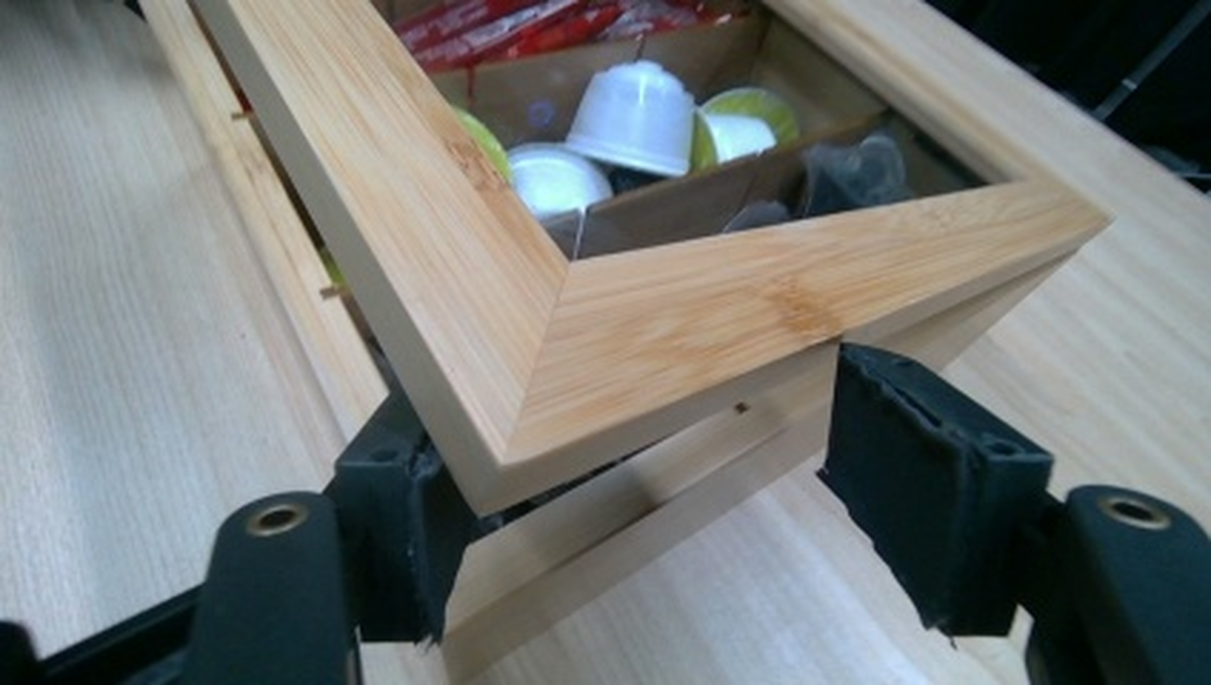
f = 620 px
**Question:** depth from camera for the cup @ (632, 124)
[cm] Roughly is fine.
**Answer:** 21

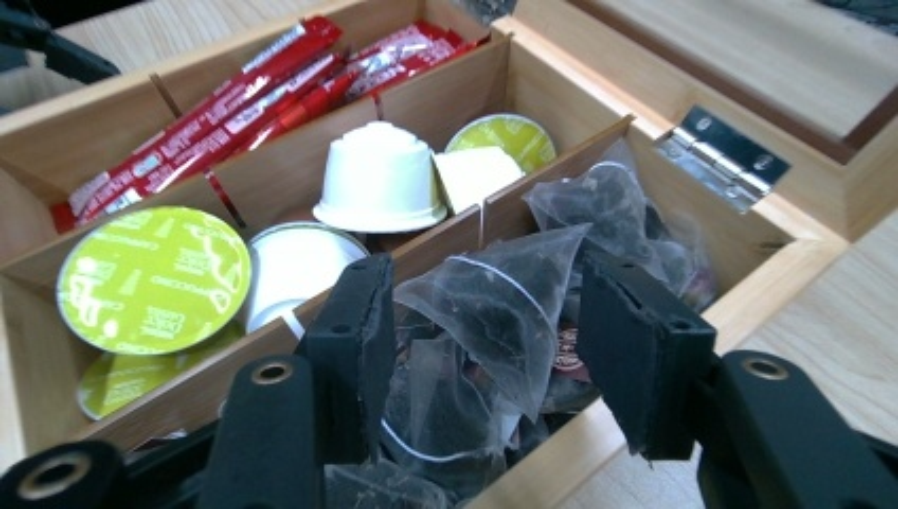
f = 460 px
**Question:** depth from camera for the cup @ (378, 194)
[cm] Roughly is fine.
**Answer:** 17

